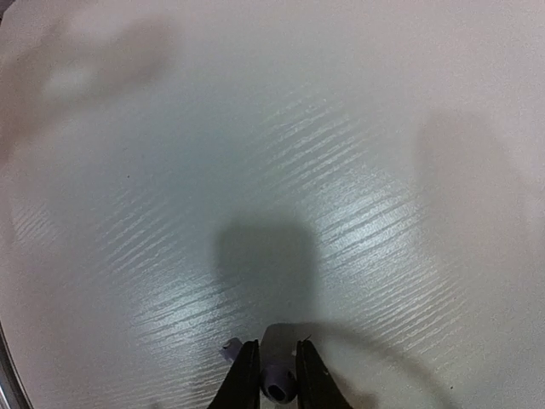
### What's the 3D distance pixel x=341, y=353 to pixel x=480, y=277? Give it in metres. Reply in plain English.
The Euclidean distance from pixel x=341, y=353 to pixel x=480, y=277 measures 0.062 metres.

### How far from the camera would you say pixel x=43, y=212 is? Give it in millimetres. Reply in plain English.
Pixel x=43, y=212 is at a depth of 127 millimetres.

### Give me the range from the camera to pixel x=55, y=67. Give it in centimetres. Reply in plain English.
Pixel x=55, y=67 is at a depth of 14.8 centimetres.

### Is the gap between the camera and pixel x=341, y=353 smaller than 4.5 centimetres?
nope

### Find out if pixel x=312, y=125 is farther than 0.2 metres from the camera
nope

